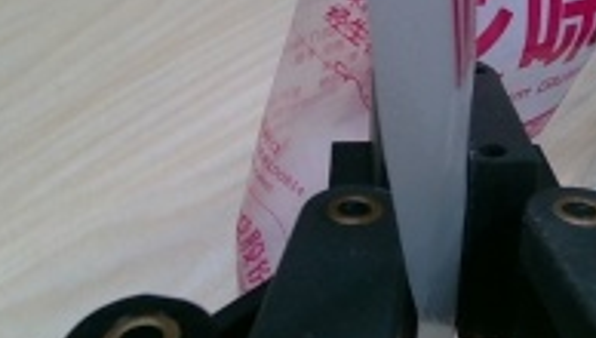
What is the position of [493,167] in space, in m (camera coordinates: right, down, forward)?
(0.024, 0.000, 0.078)

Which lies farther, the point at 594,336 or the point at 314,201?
the point at 314,201

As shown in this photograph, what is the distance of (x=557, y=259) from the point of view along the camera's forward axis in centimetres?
6.5

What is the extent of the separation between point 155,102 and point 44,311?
89mm

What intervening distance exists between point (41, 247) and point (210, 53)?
103 millimetres

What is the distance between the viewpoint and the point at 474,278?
3.22 inches

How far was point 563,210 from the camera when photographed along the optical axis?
74 millimetres

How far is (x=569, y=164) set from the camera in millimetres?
249

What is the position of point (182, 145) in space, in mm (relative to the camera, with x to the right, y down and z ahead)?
(-43, -9, 262)

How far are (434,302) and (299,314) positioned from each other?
0.023 meters

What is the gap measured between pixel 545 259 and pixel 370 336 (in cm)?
2.1

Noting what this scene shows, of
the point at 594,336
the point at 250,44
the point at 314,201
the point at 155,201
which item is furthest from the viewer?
the point at 250,44

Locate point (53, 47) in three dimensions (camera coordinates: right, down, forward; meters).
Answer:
(-0.103, -0.052, 0.295)

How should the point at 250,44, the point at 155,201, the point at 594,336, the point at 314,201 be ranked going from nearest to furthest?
the point at 594,336 < the point at 314,201 < the point at 155,201 < the point at 250,44

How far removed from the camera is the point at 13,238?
0.242 m

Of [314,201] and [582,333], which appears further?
[314,201]

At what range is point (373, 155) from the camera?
9.5 cm

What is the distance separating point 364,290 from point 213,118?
0.689 ft

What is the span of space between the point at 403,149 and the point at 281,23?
0.797ft

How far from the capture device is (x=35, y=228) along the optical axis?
244 mm

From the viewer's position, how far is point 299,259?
0.070 metres

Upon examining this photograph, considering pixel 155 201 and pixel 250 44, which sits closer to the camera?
pixel 155 201

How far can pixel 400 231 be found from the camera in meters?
0.073
